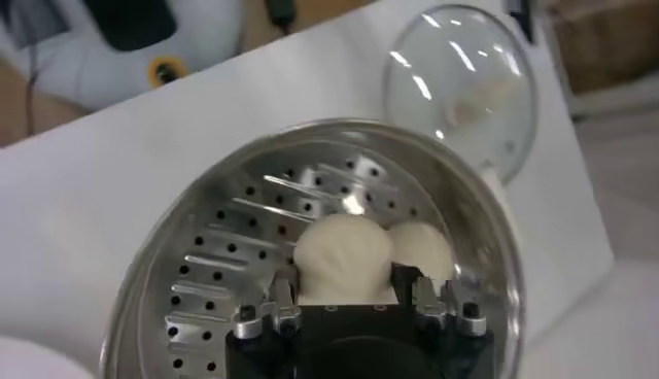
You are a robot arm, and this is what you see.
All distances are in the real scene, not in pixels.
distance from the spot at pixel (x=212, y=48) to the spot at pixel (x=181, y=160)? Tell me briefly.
23.5 in or so.
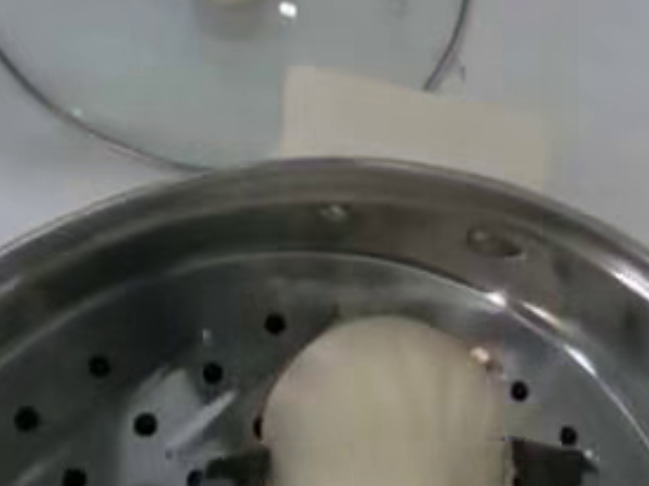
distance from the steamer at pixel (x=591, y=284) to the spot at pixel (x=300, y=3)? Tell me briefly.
11.4 in or so.
